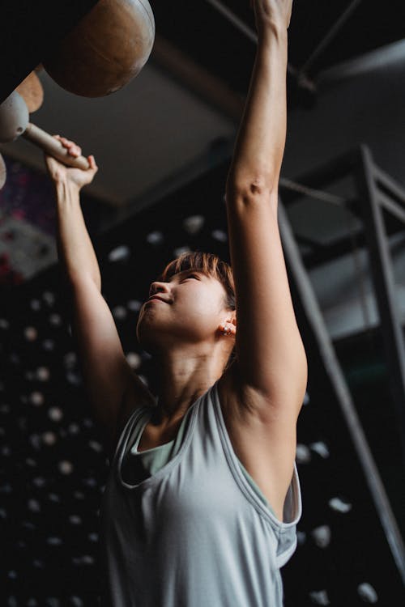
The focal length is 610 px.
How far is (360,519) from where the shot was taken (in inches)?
79.9

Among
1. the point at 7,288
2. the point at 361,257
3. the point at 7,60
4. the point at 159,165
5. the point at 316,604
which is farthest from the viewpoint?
the point at 159,165

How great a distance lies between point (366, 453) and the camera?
2.06 meters

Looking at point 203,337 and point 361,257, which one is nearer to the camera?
point 203,337

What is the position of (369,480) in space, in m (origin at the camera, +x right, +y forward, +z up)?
(0.55, 2.02, -0.58)

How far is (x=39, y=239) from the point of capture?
16.4ft

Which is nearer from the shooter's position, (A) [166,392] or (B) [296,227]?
(A) [166,392]

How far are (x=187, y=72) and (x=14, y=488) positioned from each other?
310 cm

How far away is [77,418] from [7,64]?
2153 millimetres

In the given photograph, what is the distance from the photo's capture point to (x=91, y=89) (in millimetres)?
1048

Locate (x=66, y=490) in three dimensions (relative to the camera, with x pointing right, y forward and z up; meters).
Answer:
(-0.61, 2.75, -0.84)

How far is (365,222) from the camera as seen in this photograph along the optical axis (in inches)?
104

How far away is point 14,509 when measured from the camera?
2.88m

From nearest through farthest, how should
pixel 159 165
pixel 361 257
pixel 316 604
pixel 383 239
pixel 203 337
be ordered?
pixel 203 337, pixel 316 604, pixel 383 239, pixel 361 257, pixel 159 165

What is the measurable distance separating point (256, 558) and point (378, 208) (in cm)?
208

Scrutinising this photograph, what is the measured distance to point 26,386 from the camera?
9.68ft

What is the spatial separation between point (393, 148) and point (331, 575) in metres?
3.02

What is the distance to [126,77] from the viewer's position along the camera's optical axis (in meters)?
1.04

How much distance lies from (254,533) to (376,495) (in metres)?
1.30

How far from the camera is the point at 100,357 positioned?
1159 mm

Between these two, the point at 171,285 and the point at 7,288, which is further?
the point at 7,288

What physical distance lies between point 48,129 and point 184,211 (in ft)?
9.60

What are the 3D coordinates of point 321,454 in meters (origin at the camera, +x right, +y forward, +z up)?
(0.41, 2.07, -0.51)
